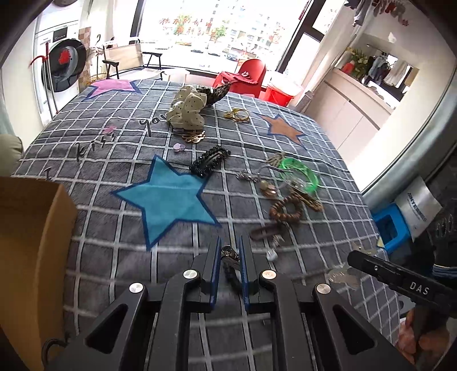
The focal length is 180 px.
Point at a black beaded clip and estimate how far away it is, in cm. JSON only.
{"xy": [210, 162], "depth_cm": 25.2}
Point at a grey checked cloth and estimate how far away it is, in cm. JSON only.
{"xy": [114, 159], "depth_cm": 20.6}
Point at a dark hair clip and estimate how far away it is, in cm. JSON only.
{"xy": [265, 231], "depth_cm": 21.4}
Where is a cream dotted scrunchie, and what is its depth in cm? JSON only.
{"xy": [187, 111], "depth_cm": 26.2}
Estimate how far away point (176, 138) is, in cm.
26.9
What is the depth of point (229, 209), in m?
0.220
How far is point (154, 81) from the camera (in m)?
0.396
